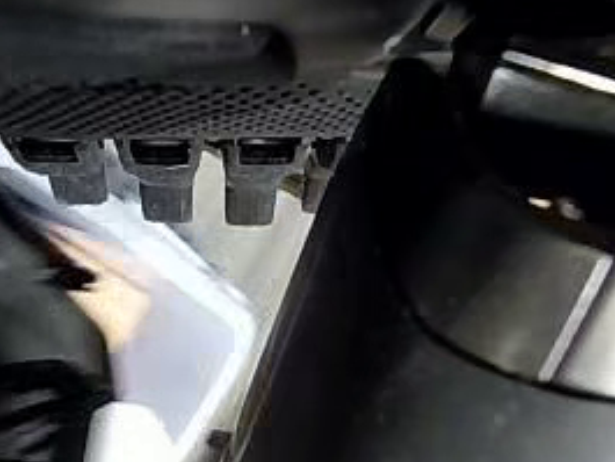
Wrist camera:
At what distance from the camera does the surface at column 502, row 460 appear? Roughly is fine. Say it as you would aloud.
Seven centimetres.
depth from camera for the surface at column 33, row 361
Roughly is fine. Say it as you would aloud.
Forty-one centimetres.
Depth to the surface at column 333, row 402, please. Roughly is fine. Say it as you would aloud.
Seven centimetres.
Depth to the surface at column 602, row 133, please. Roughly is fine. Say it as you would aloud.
Six centimetres.
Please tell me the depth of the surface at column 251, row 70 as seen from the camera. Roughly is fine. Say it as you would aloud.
Six centimetres.
